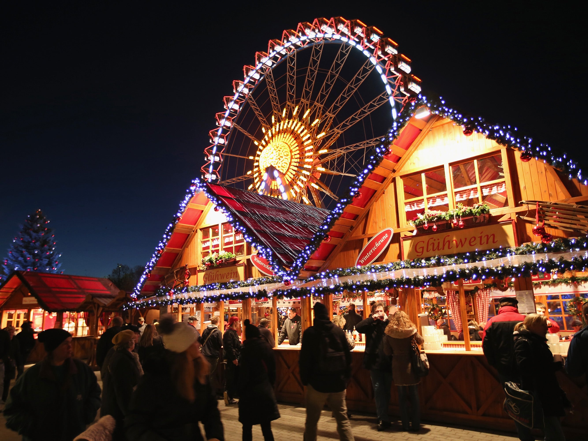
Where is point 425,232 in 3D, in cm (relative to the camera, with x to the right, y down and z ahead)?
(248, 23, 790)

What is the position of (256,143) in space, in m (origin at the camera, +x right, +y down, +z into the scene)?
(-1.64, -3.35, 18.18)

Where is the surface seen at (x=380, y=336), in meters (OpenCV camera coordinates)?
(1.32, 1.78, 6.41)

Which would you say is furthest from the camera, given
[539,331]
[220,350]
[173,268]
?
[173,268]

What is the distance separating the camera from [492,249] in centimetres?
687

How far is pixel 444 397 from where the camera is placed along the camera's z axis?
6.49 meters

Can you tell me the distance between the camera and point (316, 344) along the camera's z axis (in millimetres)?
4587

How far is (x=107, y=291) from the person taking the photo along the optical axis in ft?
72.4

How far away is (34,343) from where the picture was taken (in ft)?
31.1

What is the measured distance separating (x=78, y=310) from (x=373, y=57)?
48.4ft

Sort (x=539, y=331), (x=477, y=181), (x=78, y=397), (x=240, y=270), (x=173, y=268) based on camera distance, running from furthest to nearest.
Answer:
(x=173, y=268) > (x=240, y=270) > (x=477, y=181) > (x=539, y=331) > (x=78, y=397)

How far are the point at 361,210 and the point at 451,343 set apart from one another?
3.16 metres

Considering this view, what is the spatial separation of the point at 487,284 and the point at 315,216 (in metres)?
6.92

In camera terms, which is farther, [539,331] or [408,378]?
[408,378]

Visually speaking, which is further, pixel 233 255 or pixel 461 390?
pixel 233 255

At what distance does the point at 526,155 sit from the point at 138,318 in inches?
515

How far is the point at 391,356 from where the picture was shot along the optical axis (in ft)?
20.8

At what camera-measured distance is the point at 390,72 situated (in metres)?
13.3

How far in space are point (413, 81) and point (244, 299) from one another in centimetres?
834

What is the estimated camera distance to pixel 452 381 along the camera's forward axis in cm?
646

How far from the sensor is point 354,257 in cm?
895

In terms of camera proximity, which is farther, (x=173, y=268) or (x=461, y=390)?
(x=173, y=268)

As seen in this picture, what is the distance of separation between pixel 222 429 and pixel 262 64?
57.7 ft
